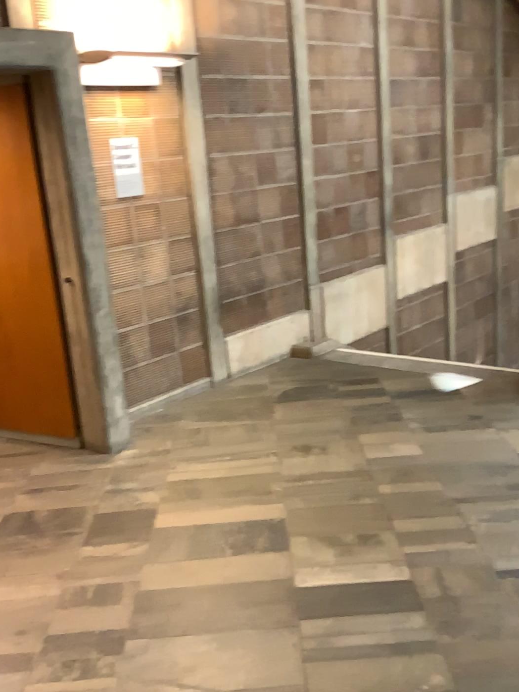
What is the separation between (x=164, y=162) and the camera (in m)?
4.92

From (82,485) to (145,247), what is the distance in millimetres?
1632

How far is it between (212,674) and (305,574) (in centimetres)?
65

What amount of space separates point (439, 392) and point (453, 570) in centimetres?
210

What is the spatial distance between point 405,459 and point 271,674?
5.81ft

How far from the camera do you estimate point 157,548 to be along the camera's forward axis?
3315mm

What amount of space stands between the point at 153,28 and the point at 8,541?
3158mm

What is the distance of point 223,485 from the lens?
3883 millimetres

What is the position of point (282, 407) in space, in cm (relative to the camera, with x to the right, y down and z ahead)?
(15, 38, 488)

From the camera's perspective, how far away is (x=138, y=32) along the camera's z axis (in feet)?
15.6

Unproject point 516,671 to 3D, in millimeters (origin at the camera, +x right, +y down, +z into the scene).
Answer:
(784, 991, 2390)

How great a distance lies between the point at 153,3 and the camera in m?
4.80

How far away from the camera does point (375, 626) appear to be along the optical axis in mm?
2667

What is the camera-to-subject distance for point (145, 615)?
2.83 m

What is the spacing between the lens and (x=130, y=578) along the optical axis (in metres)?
3.10

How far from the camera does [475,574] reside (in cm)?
293

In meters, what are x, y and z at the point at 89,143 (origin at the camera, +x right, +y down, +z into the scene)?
(-0.99, -1.18, 4.59)
